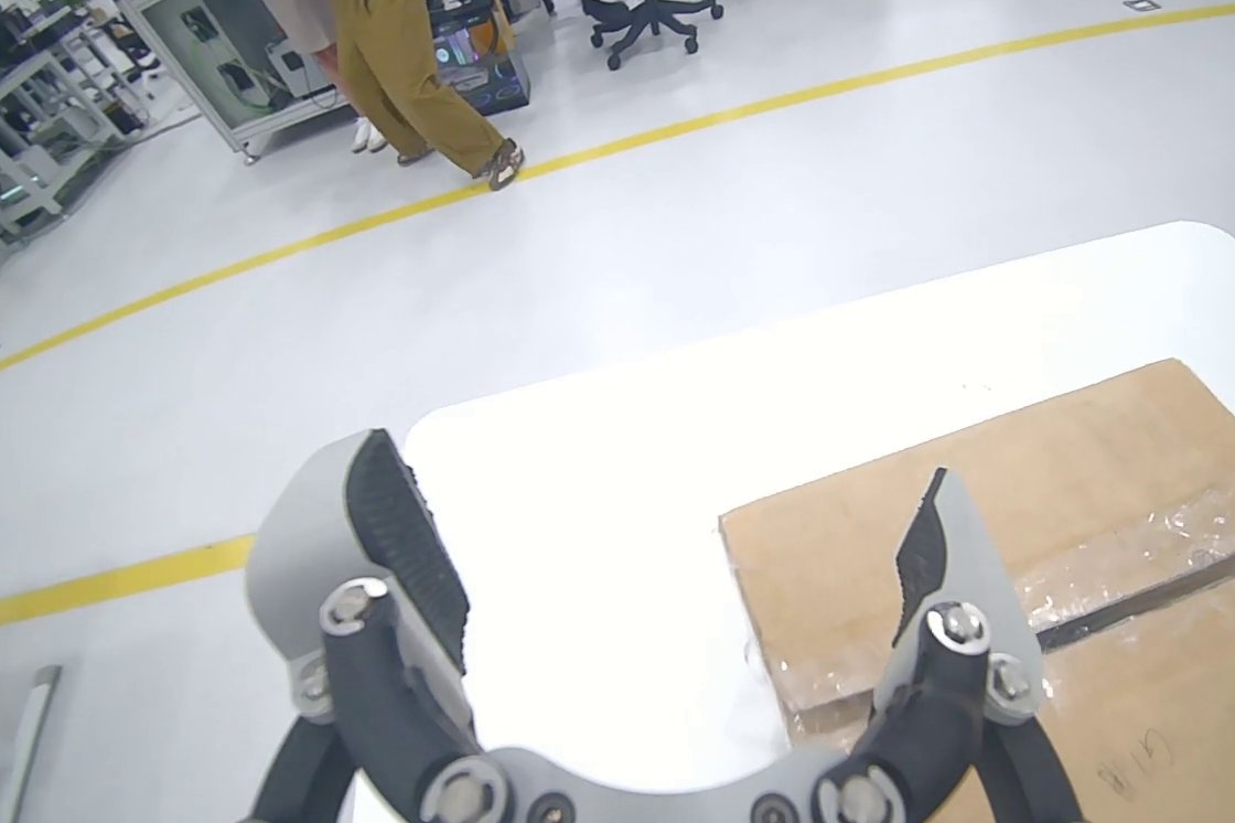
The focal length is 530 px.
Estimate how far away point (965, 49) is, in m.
2.076
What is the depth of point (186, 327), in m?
2.011
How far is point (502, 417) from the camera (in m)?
0.617
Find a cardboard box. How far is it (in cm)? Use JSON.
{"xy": [1116, 493], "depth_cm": 27.7}
